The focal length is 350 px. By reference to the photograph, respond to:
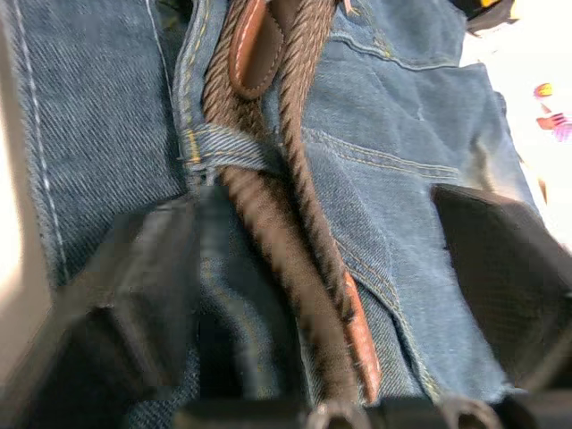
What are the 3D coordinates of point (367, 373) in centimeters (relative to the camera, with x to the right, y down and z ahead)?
(2.1, 4.2, 9.0)

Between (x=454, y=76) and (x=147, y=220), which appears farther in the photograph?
(x=454, y=76)

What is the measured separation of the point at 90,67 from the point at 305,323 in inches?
3.69

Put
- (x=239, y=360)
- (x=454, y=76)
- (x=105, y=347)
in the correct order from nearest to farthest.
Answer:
(x=105, y=347), (x=239, y=360), (x=454, y=76)

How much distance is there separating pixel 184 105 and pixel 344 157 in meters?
0.093

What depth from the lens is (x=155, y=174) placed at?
102 millimetres

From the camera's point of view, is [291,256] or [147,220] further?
[291,256]

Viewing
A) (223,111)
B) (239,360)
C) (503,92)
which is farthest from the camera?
(503,92)

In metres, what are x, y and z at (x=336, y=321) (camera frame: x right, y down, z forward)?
(0.013, 0.029, 0.094)

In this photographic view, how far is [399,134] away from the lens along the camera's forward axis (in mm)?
232

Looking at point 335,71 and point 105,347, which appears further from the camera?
point 335,71

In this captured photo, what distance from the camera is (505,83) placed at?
18.12 inches

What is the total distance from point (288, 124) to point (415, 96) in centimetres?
20.3

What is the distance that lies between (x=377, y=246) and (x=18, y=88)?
0.129 meters

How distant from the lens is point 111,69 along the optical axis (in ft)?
0.344

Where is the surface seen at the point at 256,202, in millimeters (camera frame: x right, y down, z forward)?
(-9, -2, 101)

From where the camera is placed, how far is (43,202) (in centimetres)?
8.6

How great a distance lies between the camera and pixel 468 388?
0.186 m

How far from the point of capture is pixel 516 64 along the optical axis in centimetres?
52.7

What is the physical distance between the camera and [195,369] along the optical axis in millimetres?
89

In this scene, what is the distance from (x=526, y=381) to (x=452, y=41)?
330mm

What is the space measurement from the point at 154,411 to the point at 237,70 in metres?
0.099

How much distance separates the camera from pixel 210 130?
0.105 meters
